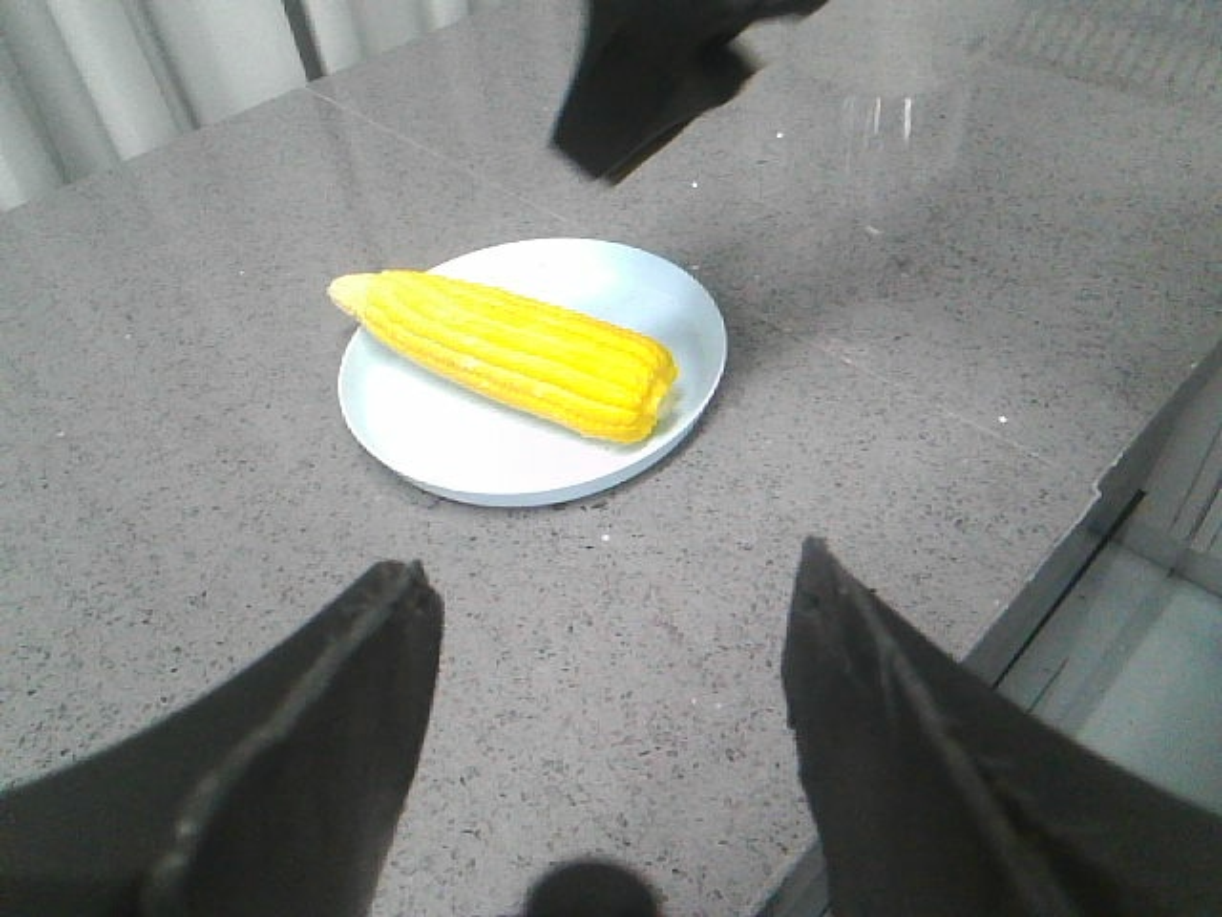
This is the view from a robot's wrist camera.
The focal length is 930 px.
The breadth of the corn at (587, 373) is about 4.8 cm.
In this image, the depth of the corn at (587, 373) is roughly 39.3 cm.
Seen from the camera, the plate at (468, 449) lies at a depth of 41.8 cm.
